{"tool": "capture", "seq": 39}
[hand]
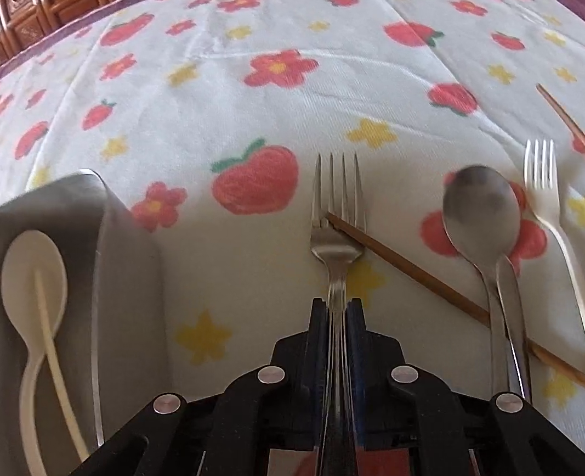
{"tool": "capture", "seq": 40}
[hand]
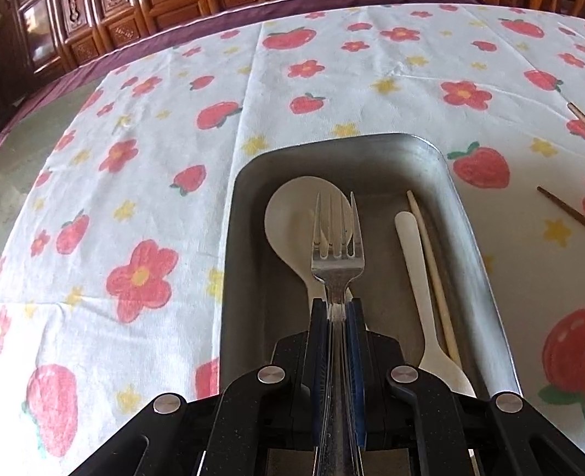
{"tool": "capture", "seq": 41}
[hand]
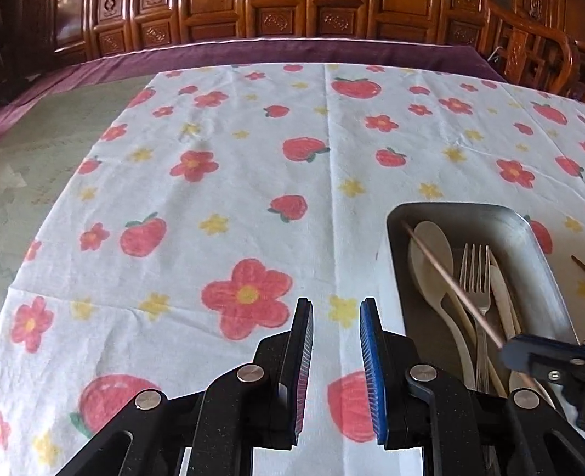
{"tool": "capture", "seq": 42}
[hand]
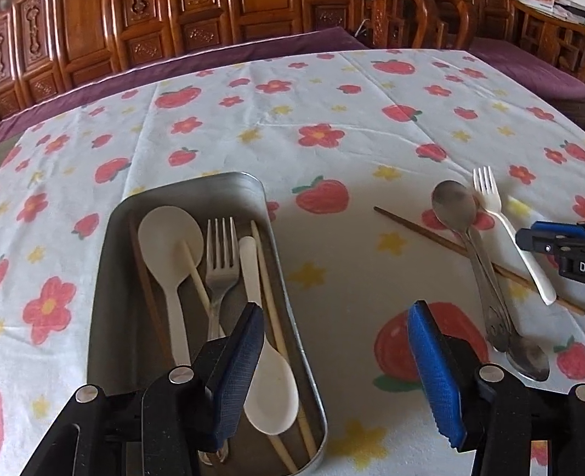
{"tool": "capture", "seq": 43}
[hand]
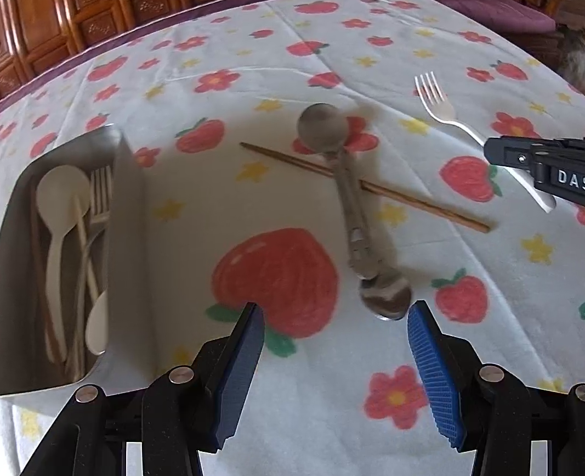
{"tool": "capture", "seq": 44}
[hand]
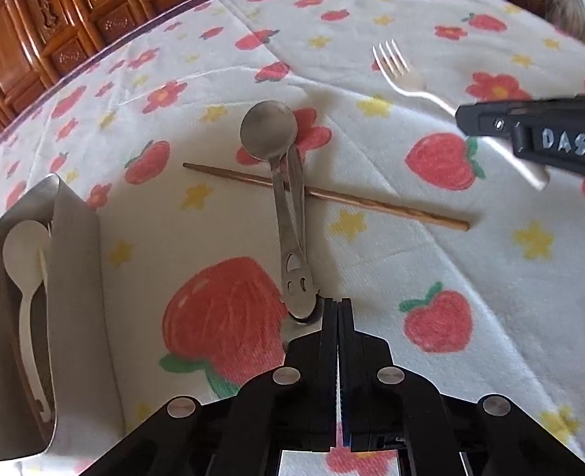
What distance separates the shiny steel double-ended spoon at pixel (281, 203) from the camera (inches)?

I'd estimate 8.2 in.

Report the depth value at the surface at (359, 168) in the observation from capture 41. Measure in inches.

Roughly 13.7 in.

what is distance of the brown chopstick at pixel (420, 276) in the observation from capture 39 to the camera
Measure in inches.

Somewhere near 5.6 in.

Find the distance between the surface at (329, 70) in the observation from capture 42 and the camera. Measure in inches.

Approximately 20.7 in.

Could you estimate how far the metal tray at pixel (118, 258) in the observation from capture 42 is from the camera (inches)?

Roughly 8.9 in from the viewpoint.

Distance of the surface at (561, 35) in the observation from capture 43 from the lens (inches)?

I'd say 29.6 in.

